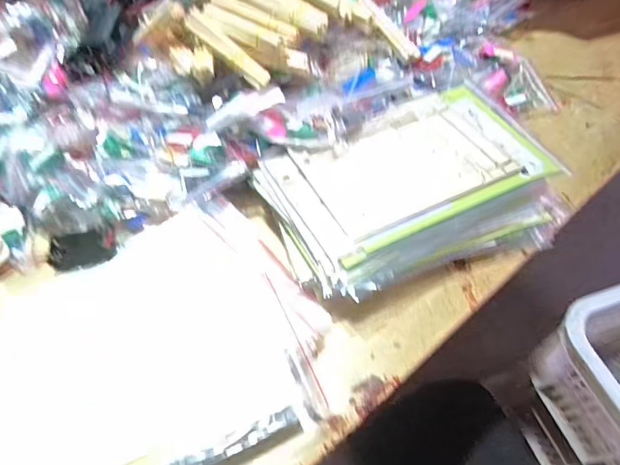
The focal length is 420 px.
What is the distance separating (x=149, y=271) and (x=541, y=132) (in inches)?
17.84

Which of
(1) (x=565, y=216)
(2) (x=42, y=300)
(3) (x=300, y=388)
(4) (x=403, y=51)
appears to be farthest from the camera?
(4) (x=403, y=51)

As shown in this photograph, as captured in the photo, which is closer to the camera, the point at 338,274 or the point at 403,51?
the point at 338,274

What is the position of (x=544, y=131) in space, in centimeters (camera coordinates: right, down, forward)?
(27.2, -11.7, 49.1)

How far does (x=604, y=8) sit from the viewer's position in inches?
24.55

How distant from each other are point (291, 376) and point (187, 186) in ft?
0.65

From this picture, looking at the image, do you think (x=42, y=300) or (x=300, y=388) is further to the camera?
(x=42, y=300)

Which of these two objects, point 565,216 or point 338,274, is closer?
point 338,274

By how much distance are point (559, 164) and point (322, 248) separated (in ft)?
0.80

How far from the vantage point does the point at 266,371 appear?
1.079 ft

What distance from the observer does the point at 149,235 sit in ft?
1.28

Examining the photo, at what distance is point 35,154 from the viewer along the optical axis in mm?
389

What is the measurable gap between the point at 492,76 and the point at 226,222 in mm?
351

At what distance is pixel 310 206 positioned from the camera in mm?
365

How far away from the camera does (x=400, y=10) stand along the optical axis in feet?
1.71

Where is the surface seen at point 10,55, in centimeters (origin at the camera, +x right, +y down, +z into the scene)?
(-30.4, -17.9, 42.5)

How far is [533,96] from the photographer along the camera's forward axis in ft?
1.68

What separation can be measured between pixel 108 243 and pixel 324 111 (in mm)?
235

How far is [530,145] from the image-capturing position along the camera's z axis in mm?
410

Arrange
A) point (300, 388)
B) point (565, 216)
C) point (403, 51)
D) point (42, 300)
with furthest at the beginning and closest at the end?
point (403, 51) → point (565, 216) → point (42, 300) → point (300, 388)

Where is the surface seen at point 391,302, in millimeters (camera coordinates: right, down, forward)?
(71, 61, 364)

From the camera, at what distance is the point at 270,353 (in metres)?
0.34

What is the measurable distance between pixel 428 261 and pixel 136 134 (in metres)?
0.30
